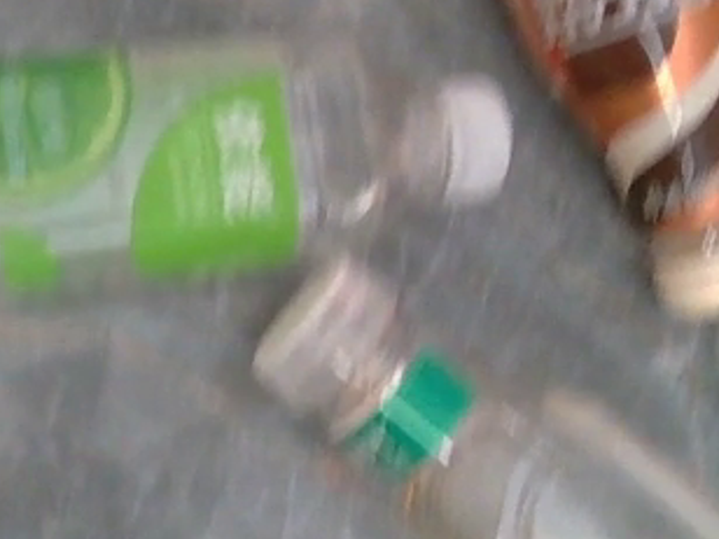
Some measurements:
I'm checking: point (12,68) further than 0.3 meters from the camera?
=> no
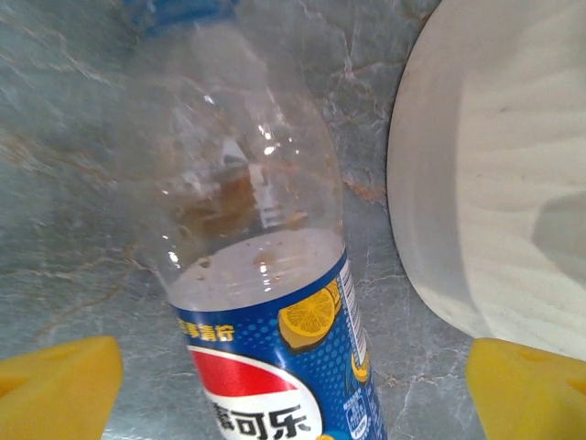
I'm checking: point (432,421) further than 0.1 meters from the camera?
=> yes
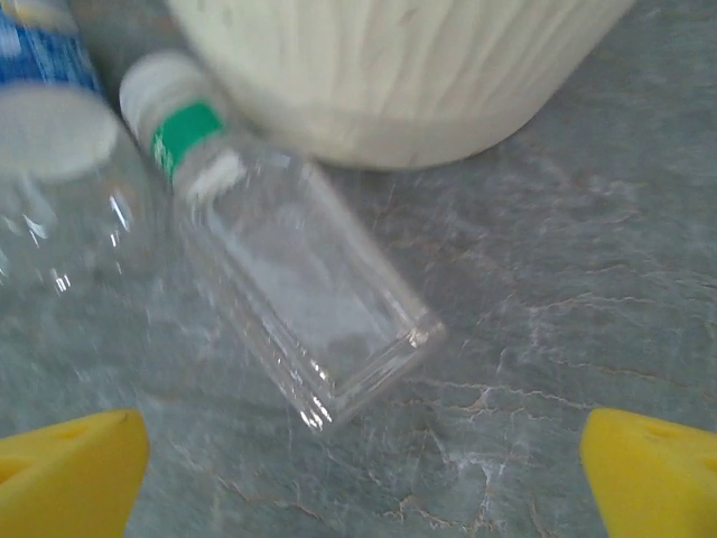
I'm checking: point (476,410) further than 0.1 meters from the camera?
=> yes
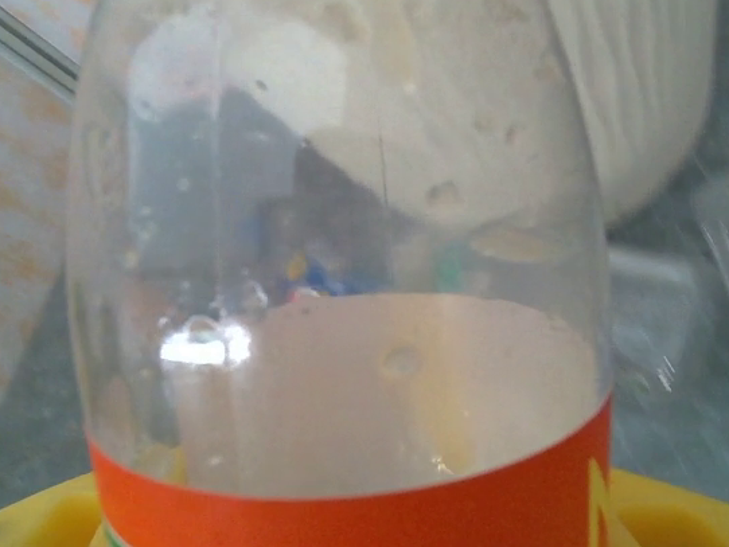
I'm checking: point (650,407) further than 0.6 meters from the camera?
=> no
